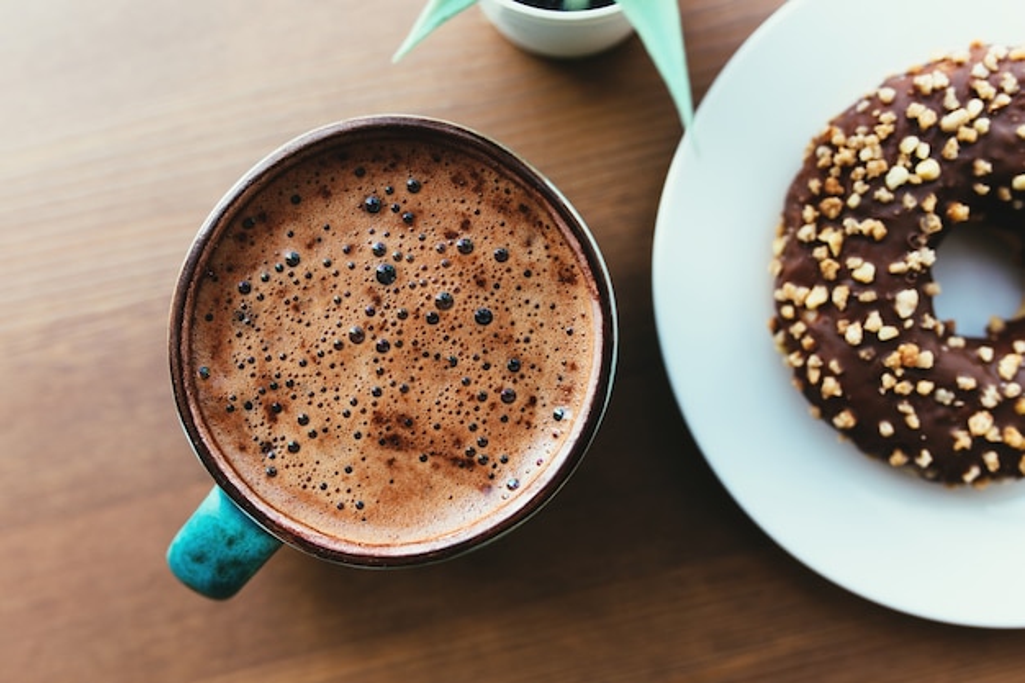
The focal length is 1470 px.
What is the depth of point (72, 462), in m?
0.35
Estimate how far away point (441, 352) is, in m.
0.30
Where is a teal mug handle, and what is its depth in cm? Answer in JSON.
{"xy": [220, 547], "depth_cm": 30.5}
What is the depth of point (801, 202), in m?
0.32
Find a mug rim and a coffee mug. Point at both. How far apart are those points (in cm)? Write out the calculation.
Mug rim: at (480, 524), depth ~ 29.7 cm
Coffee mug: at (383, 349), depth ~ 30.1 cm
Offset across the image ~ 4.1 cm
Depth offset = 30.1 - 29.7 = 0.4 cm
Straight-line distance = sqrt(offset across the image**2 + depth offset**2) = sqrt(4.1**2 + 0.4**2) = 4.1 cm
